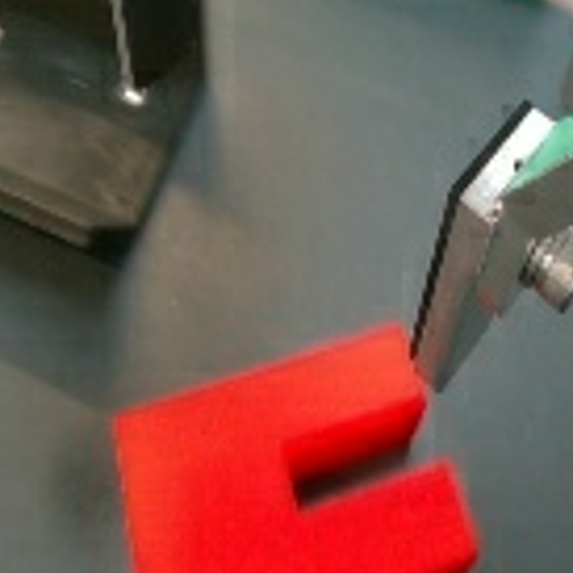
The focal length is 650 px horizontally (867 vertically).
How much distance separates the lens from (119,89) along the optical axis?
0.290 metres

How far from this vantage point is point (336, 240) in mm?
271

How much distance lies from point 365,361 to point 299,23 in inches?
6.22

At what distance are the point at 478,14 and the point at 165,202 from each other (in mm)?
178

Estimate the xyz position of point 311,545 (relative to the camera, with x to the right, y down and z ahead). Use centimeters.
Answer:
(0.7, 5.8, 19.4)

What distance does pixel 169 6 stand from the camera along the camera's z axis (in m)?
0.164

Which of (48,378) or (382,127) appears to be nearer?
(48,378)

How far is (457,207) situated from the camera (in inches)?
4.54

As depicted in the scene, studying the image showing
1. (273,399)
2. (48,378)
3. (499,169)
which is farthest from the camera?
(48,378)

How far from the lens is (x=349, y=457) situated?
0.711 ft

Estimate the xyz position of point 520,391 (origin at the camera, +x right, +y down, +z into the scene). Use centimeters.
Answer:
(8.8, 3.0, 24.8)

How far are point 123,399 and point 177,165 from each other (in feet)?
0.281

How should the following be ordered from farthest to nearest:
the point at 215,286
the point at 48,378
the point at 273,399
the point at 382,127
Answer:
1. the point at 382,127
2. the point at 215,286
3. the point at 48,378
4. the point at 273,399

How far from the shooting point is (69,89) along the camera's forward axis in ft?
0.944

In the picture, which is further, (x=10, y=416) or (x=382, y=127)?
(x=382, y=127)

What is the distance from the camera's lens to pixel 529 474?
0.767 feet

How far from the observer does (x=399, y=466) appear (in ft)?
0.762

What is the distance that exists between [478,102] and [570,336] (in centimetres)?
9.7

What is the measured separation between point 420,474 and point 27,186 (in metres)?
0.164

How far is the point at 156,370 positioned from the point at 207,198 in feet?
0.209

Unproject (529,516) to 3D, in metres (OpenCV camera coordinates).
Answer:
(0.083, 0.060, 0.227)

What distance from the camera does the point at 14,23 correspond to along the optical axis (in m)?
0.304

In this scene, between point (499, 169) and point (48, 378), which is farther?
point (48, 378)
